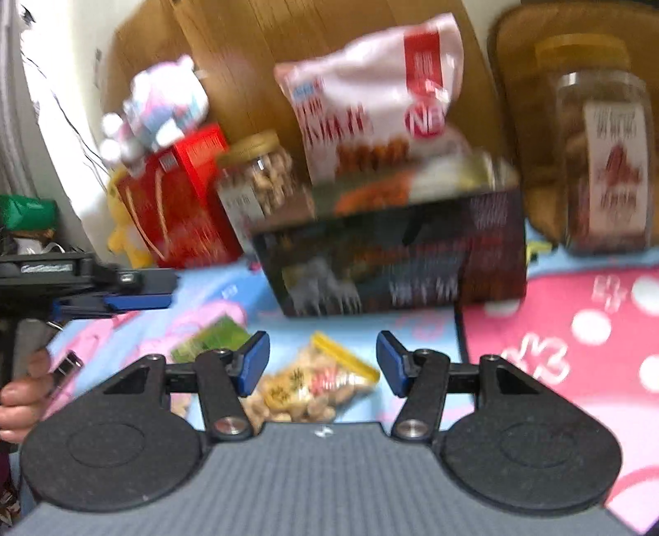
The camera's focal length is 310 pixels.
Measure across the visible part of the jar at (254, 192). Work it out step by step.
True size ≈ 10.1 cm
Endpoints: (223, 207), (293, 174)
Size in pixels = √((293 - 223)² + (207 - 174)²) = 77 px
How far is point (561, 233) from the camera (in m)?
0.207
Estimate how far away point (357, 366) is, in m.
0.175
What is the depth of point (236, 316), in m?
0.299
